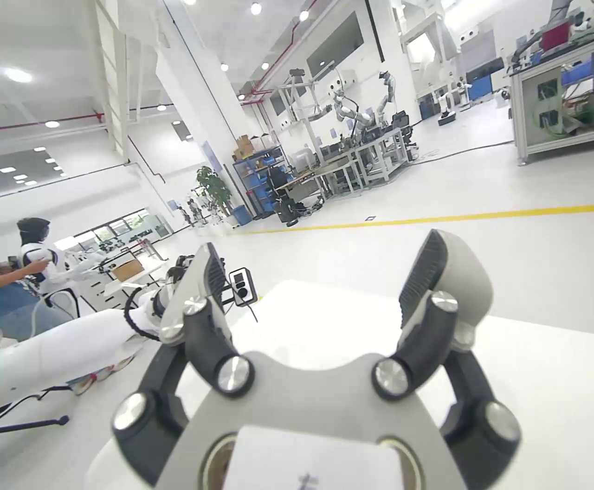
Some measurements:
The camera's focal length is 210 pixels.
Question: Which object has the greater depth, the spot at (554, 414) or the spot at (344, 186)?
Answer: Between the spot at (554, 414) and the spot at (344, 186), the one lying at greater depth is the spot at (344, 186).

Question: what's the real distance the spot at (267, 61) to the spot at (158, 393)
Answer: In the real scene, the spot at (267, 61) and the spot at (158, 393) are separated by 8.10m, point to point.

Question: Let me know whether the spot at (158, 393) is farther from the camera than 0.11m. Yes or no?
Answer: no

